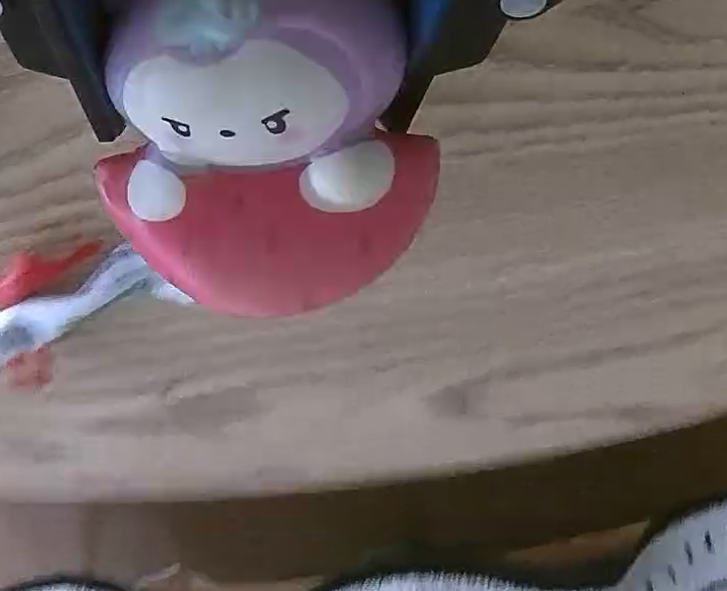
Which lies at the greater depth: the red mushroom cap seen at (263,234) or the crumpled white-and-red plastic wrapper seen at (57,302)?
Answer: the crumpled white-and-red plastic wrapper
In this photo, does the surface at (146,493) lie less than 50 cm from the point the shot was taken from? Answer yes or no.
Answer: yes
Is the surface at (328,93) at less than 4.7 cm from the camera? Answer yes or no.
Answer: no
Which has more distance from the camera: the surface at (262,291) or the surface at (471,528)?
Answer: the surface at (471,528)
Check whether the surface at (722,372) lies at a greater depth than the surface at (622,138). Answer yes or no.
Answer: yes
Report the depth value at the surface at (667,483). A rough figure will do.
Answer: about 117 cm
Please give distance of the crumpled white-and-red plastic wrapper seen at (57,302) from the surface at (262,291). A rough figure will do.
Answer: about 11 cm
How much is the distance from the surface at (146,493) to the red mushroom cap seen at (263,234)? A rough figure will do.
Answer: about 21 cm
